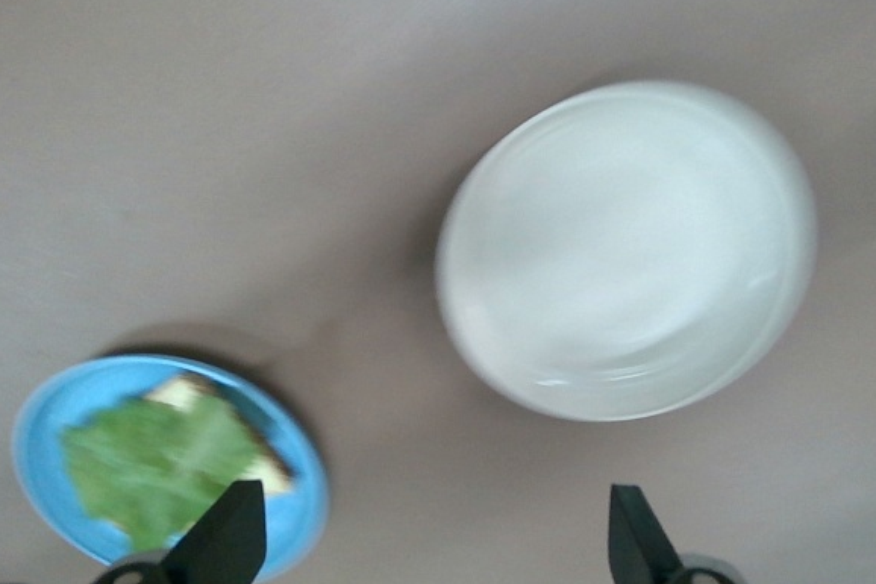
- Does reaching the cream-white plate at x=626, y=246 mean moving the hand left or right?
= right
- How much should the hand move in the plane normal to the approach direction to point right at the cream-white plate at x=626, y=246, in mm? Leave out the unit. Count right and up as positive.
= [97, 60]
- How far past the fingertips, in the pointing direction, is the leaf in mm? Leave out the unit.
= 206
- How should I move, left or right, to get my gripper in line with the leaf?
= left
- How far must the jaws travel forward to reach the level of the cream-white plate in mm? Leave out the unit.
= 183
